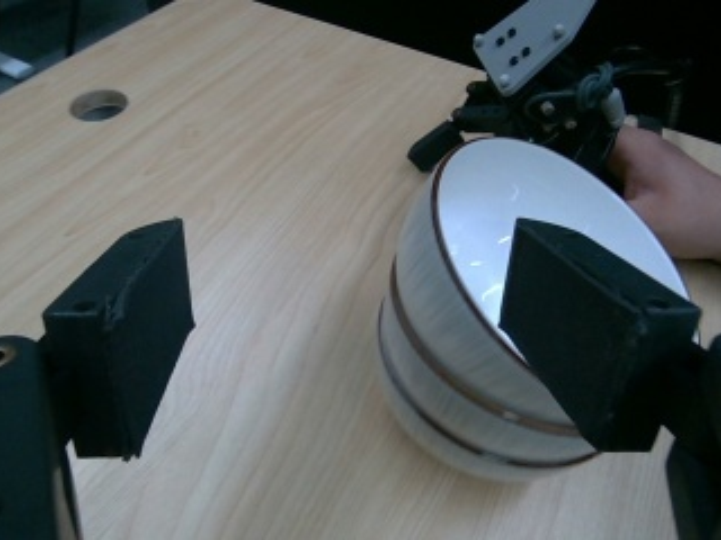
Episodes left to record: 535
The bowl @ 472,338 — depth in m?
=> About 0.161 metres from the camera.
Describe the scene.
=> A stack of pale bowls with brown rims sits on a light wood-grain table, between two black gripper fingers in the foreground. Another mechanical gripper and part of a person's hand are behind the stack. There is a round hole in the table at the upper left.
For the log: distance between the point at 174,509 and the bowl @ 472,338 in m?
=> 0.165 metres or so.
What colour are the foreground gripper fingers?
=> The foreground gripper fingers are black.
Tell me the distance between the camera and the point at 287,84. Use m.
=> I'd say 0.456 metres.
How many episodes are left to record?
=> There are 535 episodes left to record.
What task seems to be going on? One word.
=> Stacking
